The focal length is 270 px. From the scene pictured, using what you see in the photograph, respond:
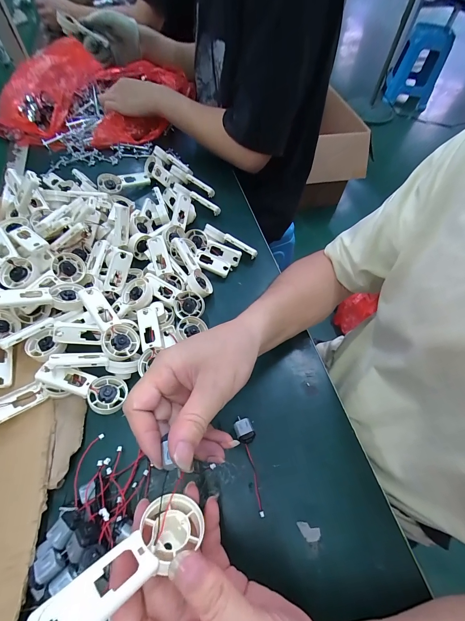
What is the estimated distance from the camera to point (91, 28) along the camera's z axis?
54.7cm

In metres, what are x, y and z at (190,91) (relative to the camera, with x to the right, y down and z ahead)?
(-0.105, -0.541, 0.678)

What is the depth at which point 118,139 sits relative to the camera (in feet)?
1.88

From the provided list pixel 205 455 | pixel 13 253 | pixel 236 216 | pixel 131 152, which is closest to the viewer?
pixel 205 455

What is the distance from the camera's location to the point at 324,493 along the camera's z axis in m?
0.29

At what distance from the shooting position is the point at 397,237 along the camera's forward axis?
0.29m

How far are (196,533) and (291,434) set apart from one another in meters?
0.16

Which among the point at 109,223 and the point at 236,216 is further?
the point at 236,216

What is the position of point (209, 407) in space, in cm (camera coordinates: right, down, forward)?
(-1.6, 6.7, 19.1)

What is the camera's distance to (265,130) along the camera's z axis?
49.4cm

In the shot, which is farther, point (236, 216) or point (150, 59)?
point (150, 59)

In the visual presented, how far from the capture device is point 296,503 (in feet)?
0.92

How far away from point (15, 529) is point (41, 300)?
0.722 ft

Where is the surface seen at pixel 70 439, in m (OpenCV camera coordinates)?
(-0.171, 0.137, 0.290)

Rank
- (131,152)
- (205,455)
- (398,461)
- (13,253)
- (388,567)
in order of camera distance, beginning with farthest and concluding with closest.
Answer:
(131,152), (13,253), (398,461), (388,567), (205,455)

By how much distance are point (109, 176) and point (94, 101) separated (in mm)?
274

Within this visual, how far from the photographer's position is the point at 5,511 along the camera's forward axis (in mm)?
249

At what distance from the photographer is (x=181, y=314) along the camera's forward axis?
1.226 feet

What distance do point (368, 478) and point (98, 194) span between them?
520 millimetres

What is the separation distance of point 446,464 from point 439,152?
0.958ft

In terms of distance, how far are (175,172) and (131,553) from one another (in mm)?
521

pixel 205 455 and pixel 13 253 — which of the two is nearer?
pixel 205 455

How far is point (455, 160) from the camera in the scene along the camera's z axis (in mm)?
246
